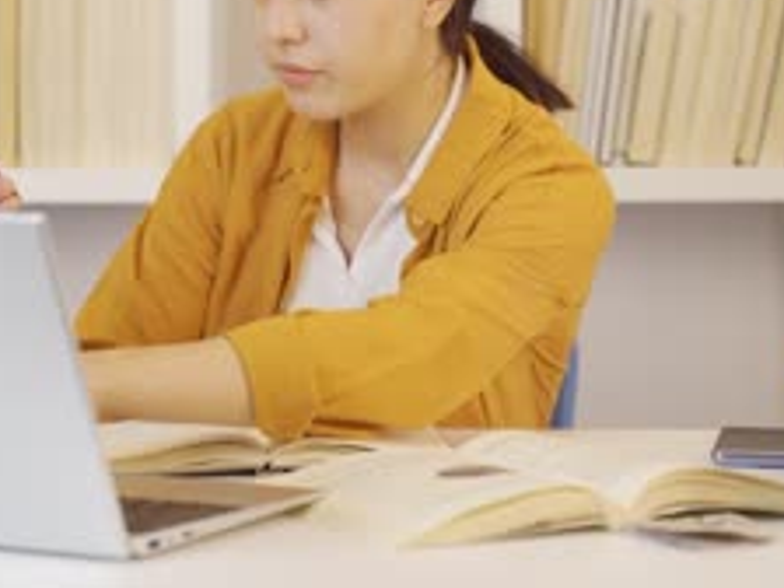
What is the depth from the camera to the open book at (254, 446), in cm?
178.5
